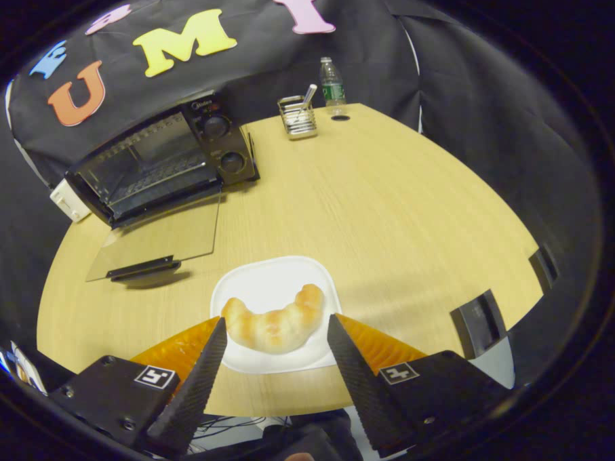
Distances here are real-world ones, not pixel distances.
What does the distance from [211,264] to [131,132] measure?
267 millimetres

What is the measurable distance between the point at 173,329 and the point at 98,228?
1.509ft

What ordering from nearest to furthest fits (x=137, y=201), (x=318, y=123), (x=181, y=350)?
1. (x=181, y=350)
2. (x=137, y=201)
3. (x=318, y=123)

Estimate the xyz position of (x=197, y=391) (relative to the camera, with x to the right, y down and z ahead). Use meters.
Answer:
(-0.044, 0.082, 0.062)

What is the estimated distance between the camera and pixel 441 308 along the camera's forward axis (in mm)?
191

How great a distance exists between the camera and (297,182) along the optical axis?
1.219 feet

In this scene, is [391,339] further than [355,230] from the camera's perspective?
No

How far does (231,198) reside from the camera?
36.7 centimetres

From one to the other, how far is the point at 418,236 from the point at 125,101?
99.1cm

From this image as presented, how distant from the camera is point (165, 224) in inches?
13.49

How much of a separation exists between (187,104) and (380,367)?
14.44 inches

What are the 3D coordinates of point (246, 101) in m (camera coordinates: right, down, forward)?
(-0.199, -0.546, 0.650)

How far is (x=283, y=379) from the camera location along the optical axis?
0.161m

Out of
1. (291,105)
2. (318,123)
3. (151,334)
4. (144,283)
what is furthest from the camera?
(318,123)

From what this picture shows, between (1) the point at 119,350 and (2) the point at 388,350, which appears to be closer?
(2) the point at 388,350

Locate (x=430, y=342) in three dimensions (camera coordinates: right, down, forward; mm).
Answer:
(132, 124, 168)

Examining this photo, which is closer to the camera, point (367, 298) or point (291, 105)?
point (367, 298)

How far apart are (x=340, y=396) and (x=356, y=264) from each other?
164mm

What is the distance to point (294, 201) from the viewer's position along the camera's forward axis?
13.23 inches

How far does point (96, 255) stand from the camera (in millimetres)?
321

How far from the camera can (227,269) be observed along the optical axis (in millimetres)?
264

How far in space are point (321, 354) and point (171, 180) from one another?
0.385 m

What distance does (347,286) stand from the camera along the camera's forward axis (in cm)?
23.0
